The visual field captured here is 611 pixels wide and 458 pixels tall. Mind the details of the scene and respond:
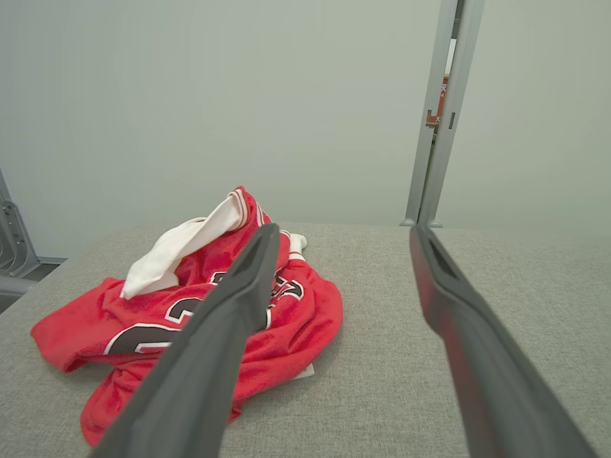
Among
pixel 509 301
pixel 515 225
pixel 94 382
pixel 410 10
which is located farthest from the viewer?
pixel 515 225

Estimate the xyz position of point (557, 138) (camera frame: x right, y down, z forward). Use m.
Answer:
(0.565, -0.204, 0.662)

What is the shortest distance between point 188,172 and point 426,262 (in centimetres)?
75.5

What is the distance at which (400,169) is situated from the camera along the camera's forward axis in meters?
0.725

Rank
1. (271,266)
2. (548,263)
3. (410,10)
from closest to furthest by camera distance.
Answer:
(271,266) → (548,263) → (410,10)

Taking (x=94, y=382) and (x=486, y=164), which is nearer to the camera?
(x=94, y=382)

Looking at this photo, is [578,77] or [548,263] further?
[578,77]

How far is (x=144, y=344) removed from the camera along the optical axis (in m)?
0.217

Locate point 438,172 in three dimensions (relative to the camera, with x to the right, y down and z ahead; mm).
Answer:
(310, -132, 724)

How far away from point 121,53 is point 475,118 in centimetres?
74.7

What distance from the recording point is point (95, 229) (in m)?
0.849

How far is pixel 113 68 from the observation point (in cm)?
67.1

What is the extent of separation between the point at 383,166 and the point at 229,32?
41.8cm

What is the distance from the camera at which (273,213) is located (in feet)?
2.601

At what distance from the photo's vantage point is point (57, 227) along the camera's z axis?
855 millimetres

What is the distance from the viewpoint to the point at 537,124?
0.654 meters

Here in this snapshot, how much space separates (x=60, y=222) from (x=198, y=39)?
581mm

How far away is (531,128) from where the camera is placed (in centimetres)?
65.8

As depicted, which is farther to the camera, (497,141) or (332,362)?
(497,141)

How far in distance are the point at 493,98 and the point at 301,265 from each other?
59.4 centimetres

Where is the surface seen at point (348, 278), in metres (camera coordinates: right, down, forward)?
(0.046, 0.052, 0.346)

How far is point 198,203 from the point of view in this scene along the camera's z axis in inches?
31.39

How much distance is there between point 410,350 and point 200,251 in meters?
0.206
